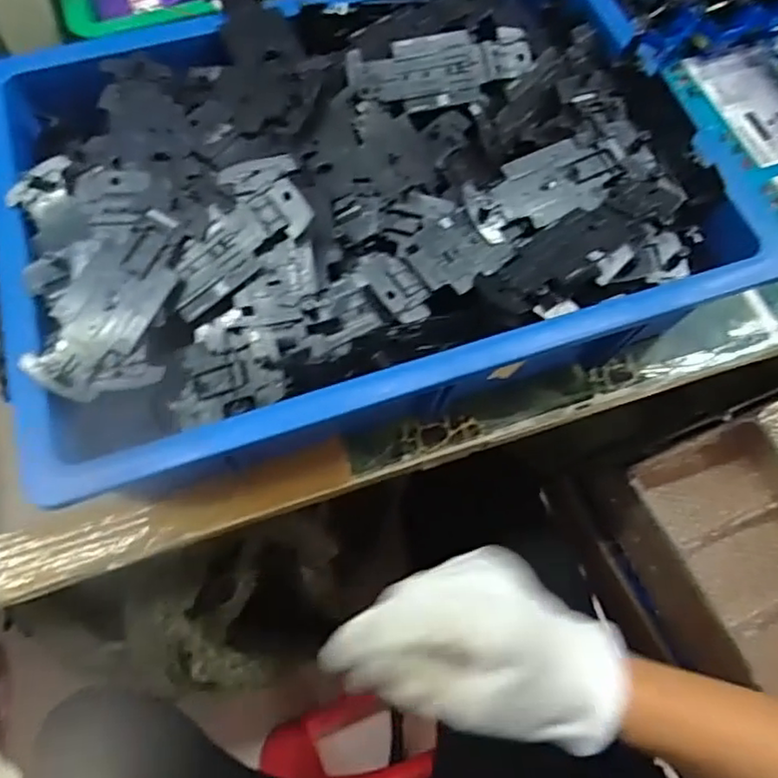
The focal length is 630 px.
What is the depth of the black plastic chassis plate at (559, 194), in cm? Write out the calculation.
Edges: (471, 221), (647, 148)
Actual size ≈ 12.1 cm
Apparent size = √((647 - 471)² + (221 - 148)²) = 191 px
Distance from the camera = focal length · actual size / apparent size = 630 · 12.1 / 191 = 39.9 cm
